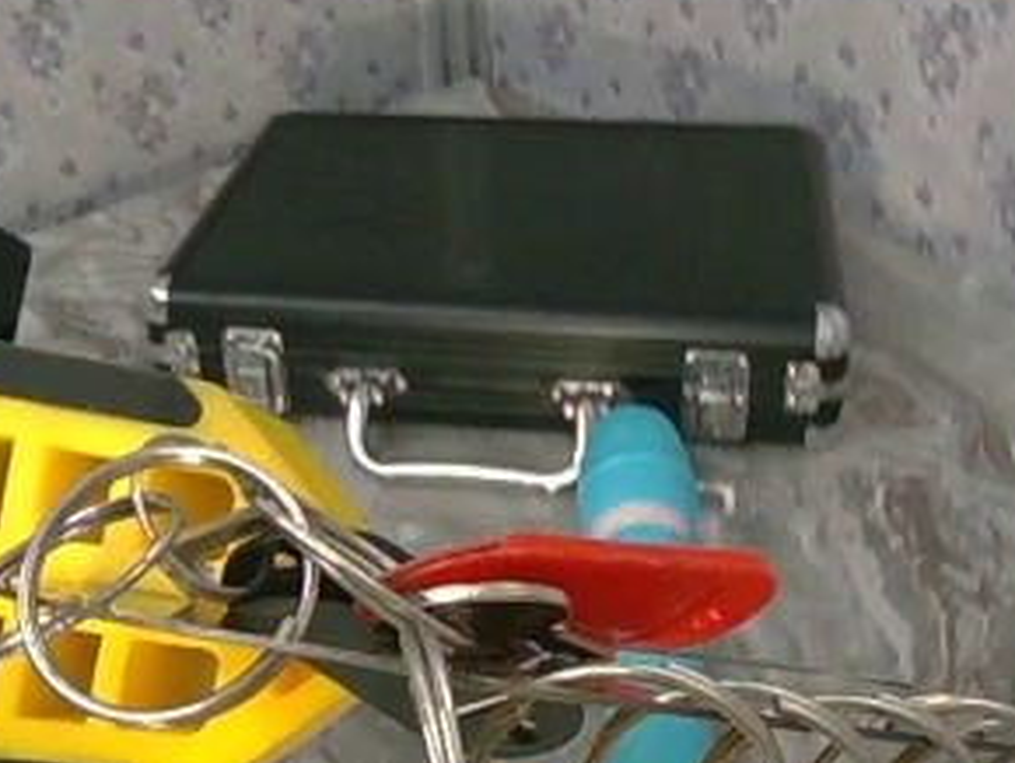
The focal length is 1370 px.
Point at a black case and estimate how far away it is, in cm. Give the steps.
Pixel: (502, 260)
Endpoints: (171, 263), (843, 286)
Apparent size = √((843 − 171)² + (286 − 263)²) = 672 px
True size ≈ 29.0 cm
Depth = focal length × true size / apparent size = 1370 × 29.0 / 672 = 59.1 cm
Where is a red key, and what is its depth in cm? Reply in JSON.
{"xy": [635, 593], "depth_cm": 11.7}
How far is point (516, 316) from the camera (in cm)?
56.0
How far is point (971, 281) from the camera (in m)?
0.687
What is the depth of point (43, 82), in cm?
80.3
